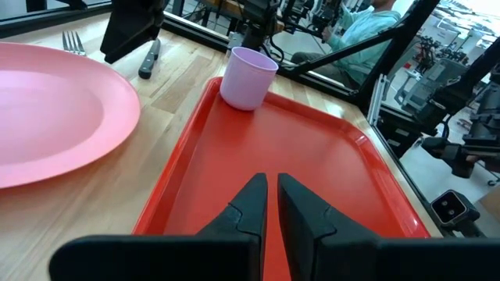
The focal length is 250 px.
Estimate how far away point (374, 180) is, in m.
0.440
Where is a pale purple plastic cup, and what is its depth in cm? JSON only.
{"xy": [252, 69], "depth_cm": 40.9}
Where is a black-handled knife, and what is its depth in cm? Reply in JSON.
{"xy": [151, 57], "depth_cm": 50.0}
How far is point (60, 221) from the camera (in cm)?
20.7
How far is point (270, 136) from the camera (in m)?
0.440
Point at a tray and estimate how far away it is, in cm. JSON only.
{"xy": [285, 137], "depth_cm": 45.4}
